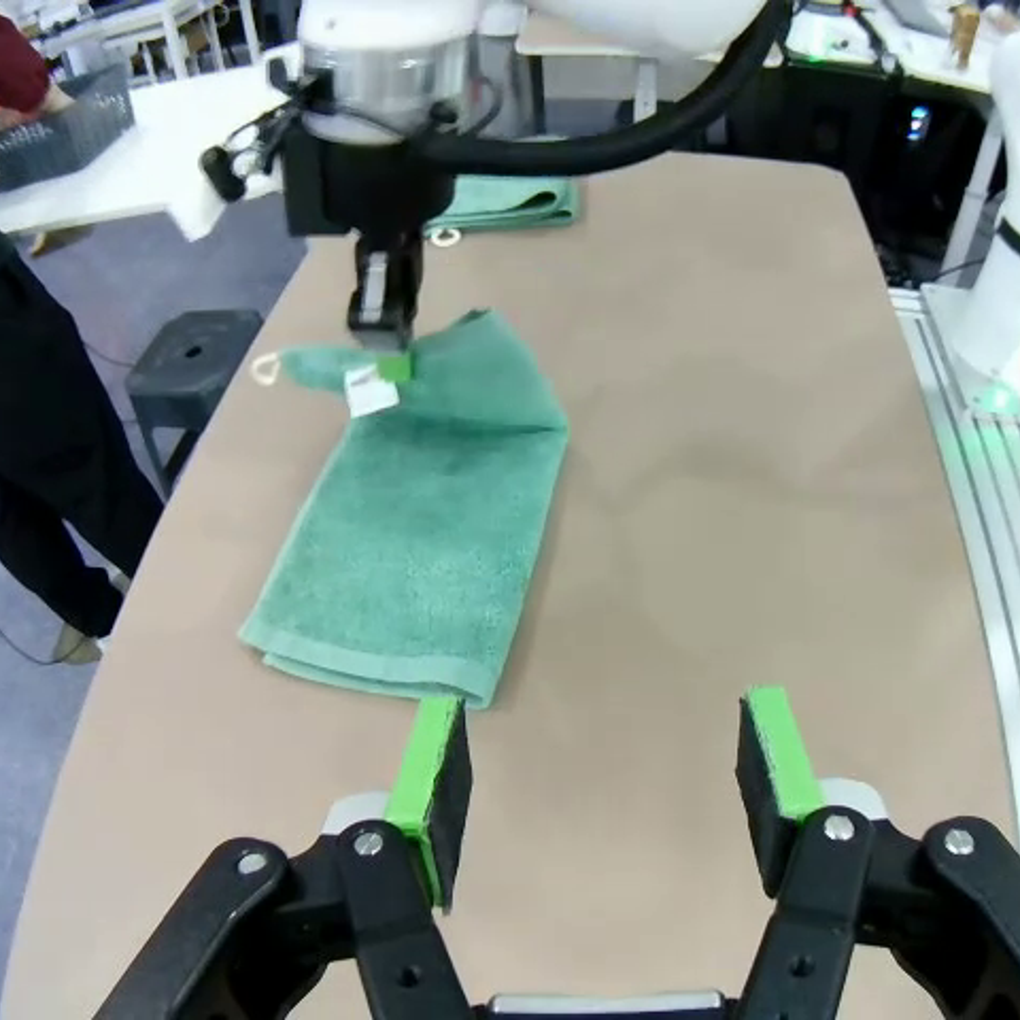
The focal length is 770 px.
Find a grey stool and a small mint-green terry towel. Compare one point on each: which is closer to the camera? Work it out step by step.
Grey stool: at (177, 381), depth ≈ 131.1 cm
Small mint-green terry towel: at (400, 579), depth ≈ 49.5 cm
Comparison: 49.5 < 131.1
Closer to the camera: small mint-green terry towel
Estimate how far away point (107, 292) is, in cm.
224.1
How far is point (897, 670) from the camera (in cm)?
45.8
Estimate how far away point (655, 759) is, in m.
0.425
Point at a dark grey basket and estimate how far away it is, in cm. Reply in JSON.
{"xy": [49, 147], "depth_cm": 93.6}
